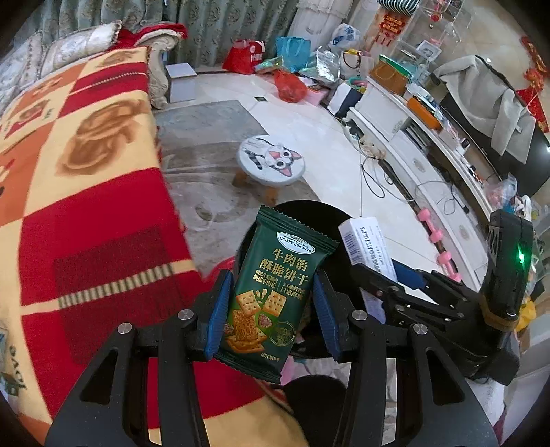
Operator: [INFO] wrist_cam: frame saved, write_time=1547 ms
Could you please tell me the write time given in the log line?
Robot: The write time in the log line is 1547 ms.
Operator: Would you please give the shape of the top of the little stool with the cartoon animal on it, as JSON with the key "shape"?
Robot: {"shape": "round"}
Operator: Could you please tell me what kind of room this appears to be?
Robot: A bedroom
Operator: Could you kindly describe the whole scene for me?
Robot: Black robot grippers are working in a cluttered bedroom, with a dark green biscuit packet held up in front and a white package in a gripper on the right. A bed with a patterned cover lies on the left, and a low white cabinet stands along the right side. Between them are a black bin, a small stool with a cartoon animal on it, and several bags further back on the floor.
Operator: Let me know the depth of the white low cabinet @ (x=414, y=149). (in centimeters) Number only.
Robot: 110.6
